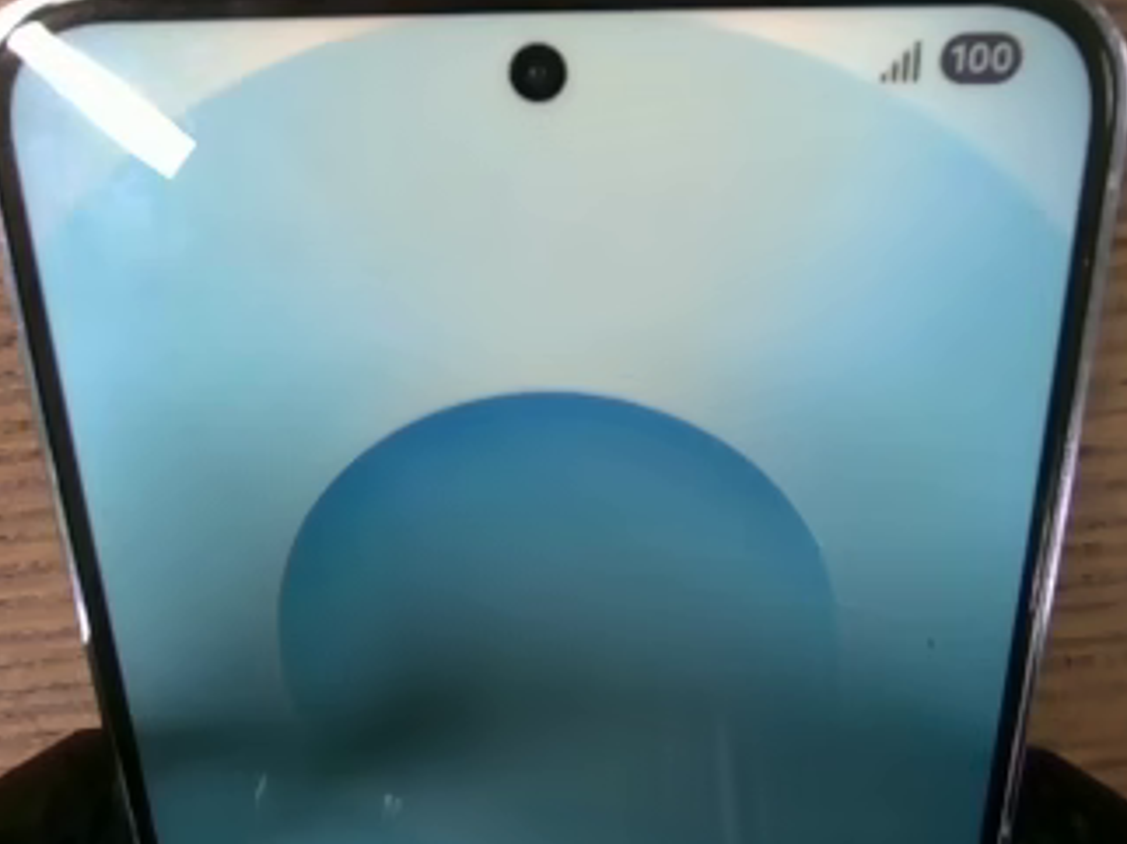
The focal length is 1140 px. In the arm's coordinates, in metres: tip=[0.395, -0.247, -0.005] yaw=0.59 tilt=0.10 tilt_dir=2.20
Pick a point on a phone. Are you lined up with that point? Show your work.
Phone: at (558, 281)
Spot straight below the gripper: (568, 797)
Error right in the picture ≈ -0.001 m
Error up in the picture ≈ 0.045 m
Picture right, in the arm's axes = (cos(yaw), sin(yaw)) = (cos(0.59), sin(0.59)) = (0.831, 0.556)
Picture up, in the arm's axes = (-sin(yaw), cos(yaw)) = (-0.556, 0.831)
Move = error right × picture right + error up × picture up = -0.001 × (0.831, 0.556) + 0.045 × (-0.556, 0.831) = (-0.026, 0.037) m
New position = tip + move = (0.395, -0.247) + (-0.026, 0.037) = (0.369, -0.210) m
Distance to move = √((-0.026)² + 0.037²) = 0.045 m
Lined up (within 0.02 m)? 0.045 ≥ 0.02, so no
